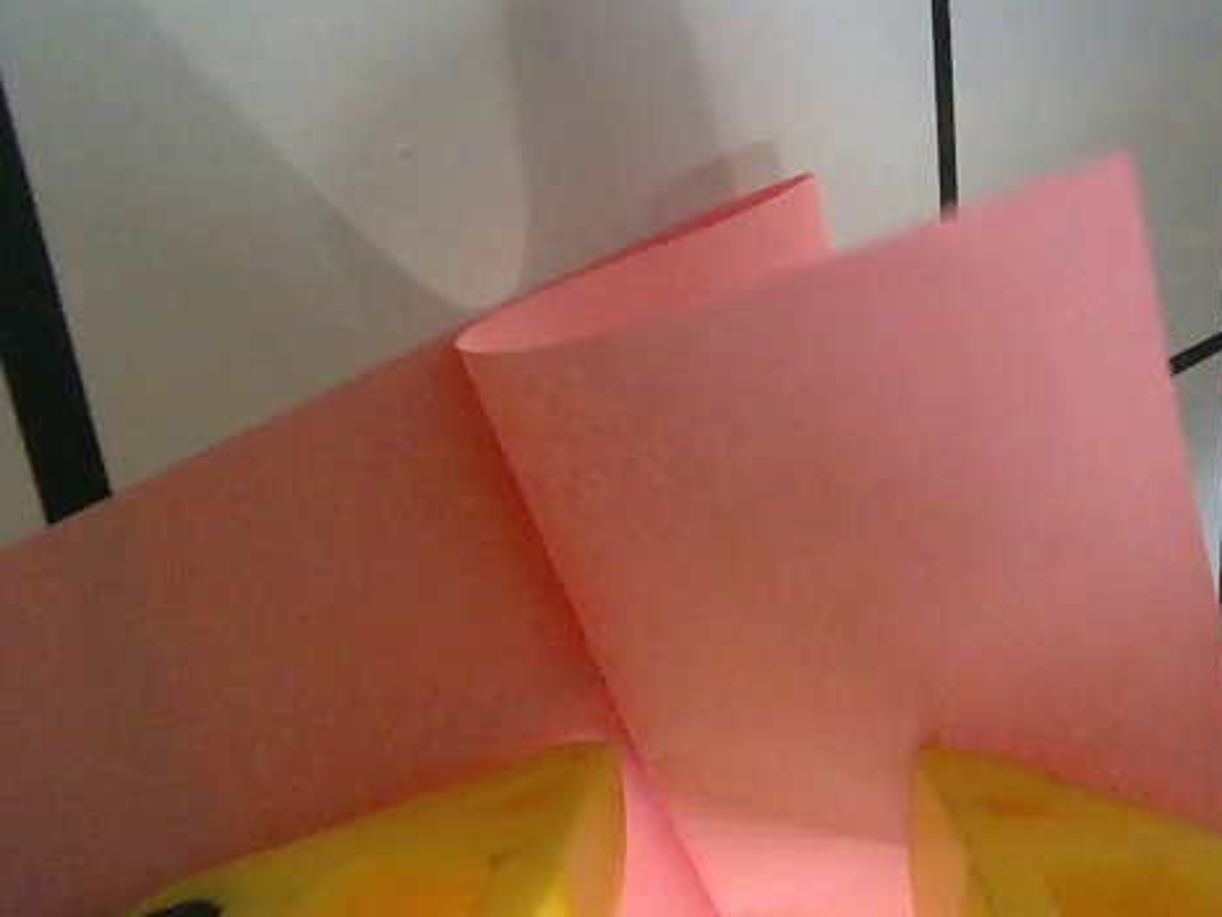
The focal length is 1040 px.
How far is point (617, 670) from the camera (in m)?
0.09
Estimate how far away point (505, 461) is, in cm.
8.9
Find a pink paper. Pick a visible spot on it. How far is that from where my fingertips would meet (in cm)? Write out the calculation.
Where the fingertips would meet: pixel (762, 797), depth: about 9.4 cm
Pink paper: pixel (860, 505), depth: about 8.3 cm
Ahead = object depth - fingertip depth = 8.3 - 9.4 = -1.1 cm
Right of the fingertips: about 0.8 cm
Down from the fingertips: about -2.7 cm
Distance = sqrt(ahead^2 + right^2 + down^2) = sqrt((-1.1)^2 + 0.8^2 + (-2.7)^2) = 3.0 cm
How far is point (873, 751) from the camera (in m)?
0.09
